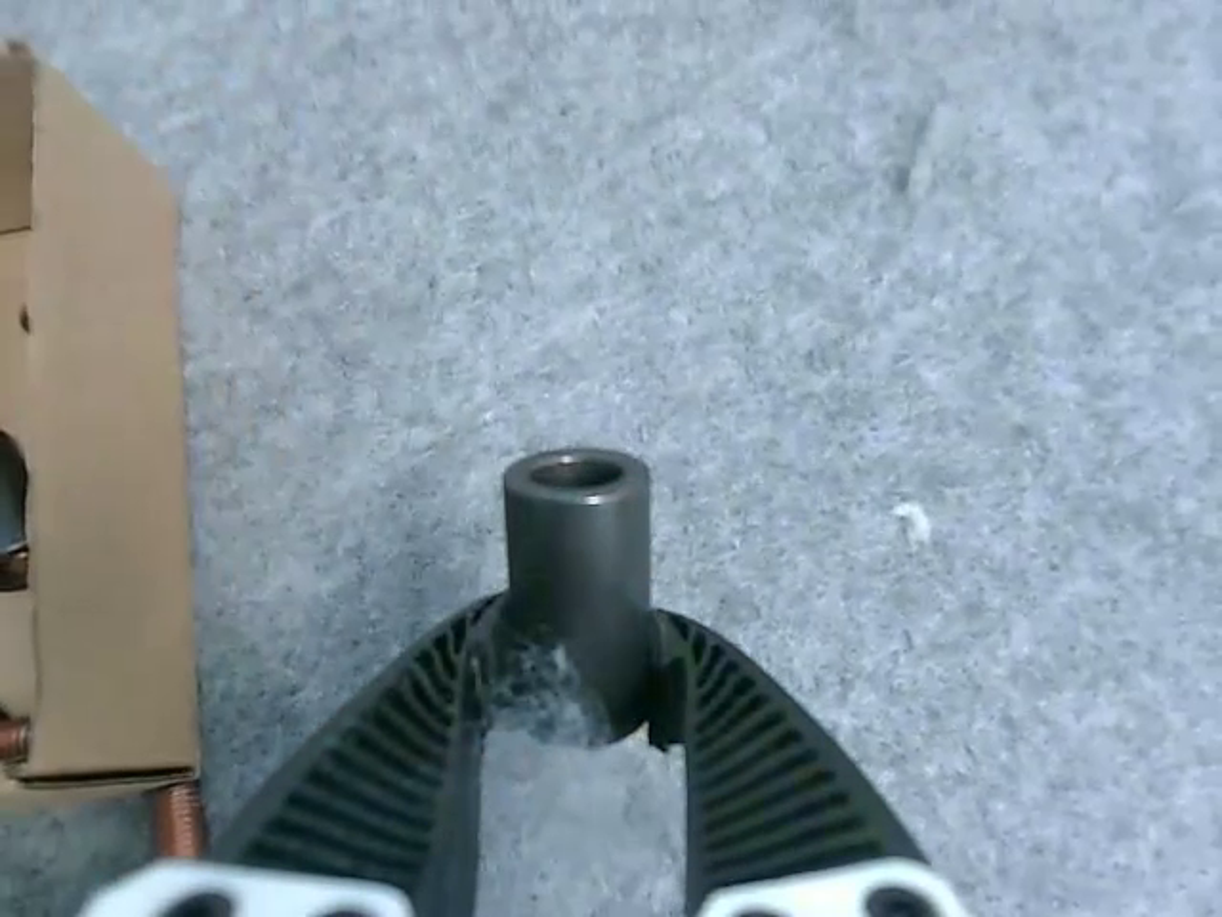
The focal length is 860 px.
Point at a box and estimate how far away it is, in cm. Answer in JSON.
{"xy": [107, 438], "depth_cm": 17.4}
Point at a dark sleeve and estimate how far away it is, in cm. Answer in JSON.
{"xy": [575, 543], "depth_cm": 10.7}
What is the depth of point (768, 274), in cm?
20.0
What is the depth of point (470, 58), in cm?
22.8
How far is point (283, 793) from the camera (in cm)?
8.5
